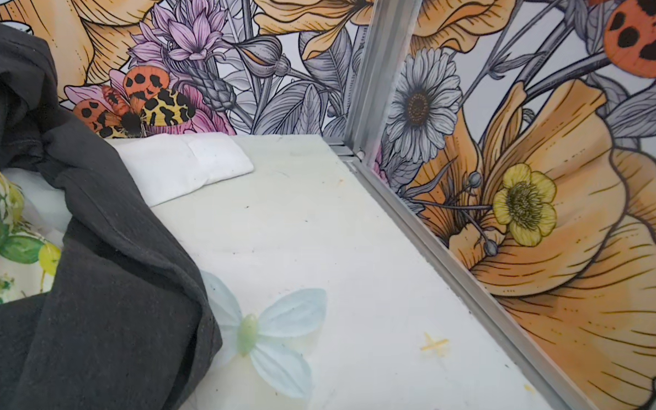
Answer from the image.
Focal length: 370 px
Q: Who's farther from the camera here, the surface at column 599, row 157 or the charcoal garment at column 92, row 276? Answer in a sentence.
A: The surface at column 599, row 157 lies farther out.
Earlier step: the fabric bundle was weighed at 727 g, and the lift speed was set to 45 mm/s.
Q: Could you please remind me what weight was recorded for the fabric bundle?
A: 727 g
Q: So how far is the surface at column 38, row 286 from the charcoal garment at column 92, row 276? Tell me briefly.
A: approx 31 millimetres
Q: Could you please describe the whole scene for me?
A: A pale surface with a light blue butterfly design holds a dark grey fabric item on the left, with a folded white item behind it and part of a yellow and green patterned cloth at the left edge. Behind and to the right are panels covered in large illustrated orange, purple and yellow flowers, with some ladybirds, and a grey metal frame runs along the corner and the right side.
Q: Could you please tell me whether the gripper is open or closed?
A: Can't tell; no gripper is visible.
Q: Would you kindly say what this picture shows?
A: It shows dark grey fabric and other cloth items on a pale surface, in front of panels printed with flowers.
